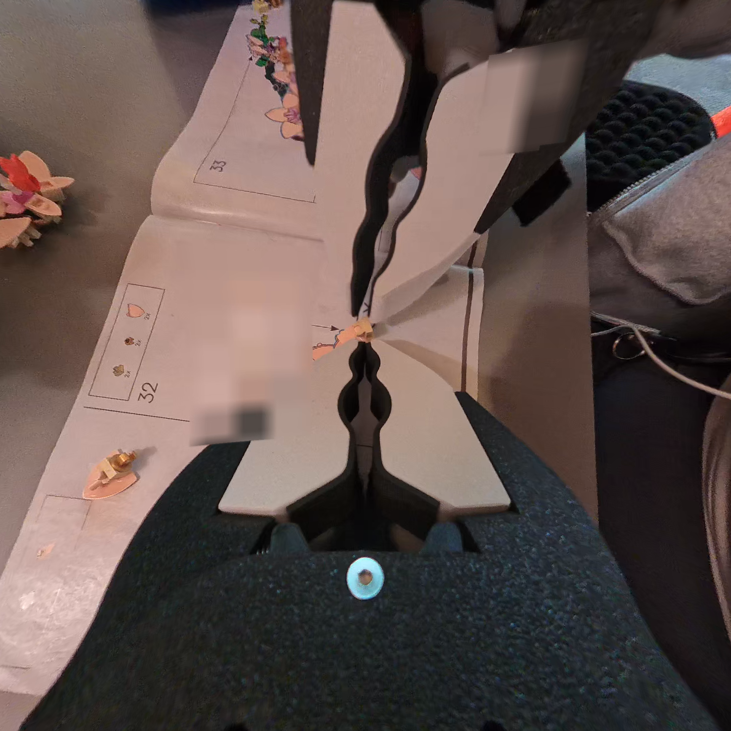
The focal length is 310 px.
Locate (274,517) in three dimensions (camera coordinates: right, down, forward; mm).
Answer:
(-19, 31, 63)

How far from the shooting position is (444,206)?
9.7cm

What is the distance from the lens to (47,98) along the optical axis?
0.18 metres

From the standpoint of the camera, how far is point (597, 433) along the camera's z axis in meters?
0.22

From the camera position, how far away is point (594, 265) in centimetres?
26.9

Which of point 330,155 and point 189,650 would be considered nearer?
point 189,650

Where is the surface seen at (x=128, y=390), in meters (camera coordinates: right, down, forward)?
(-0.106, 0.011, 0.137)

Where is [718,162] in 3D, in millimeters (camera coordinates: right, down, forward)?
(202, -116, 175)

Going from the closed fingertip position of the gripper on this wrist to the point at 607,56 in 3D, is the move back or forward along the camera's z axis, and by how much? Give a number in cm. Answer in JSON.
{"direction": "back", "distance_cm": 7.3}

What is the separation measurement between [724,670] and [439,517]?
0.23 metres

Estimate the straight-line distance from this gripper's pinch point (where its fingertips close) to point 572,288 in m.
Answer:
0.12

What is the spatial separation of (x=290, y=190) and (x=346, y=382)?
0.13m

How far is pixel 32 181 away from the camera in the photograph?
14.0cm

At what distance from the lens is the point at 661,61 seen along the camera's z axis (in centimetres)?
113.0

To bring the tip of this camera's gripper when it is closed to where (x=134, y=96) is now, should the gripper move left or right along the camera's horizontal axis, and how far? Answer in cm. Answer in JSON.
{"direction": "left", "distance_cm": 13.7}

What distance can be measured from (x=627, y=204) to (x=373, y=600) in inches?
11.99

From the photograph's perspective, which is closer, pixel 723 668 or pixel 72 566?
pixel 72 566

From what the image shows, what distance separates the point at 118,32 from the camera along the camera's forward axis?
19.5cm

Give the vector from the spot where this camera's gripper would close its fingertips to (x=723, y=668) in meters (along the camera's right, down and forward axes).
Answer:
(0.182, 0.163, 0.012)

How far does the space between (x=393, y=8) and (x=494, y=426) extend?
120mm

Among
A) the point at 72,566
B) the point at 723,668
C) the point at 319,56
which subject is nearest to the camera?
the point at 319,56

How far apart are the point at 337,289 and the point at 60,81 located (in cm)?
21.2

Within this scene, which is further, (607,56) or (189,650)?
(607,56)

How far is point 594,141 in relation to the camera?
245 mm

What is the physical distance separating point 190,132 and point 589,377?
0.26 metres

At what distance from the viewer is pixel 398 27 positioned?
0.09 metres

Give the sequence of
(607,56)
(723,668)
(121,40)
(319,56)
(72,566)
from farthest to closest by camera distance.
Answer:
(121,40) > (723,668) > (72,566) > (319,56) > (607,56)
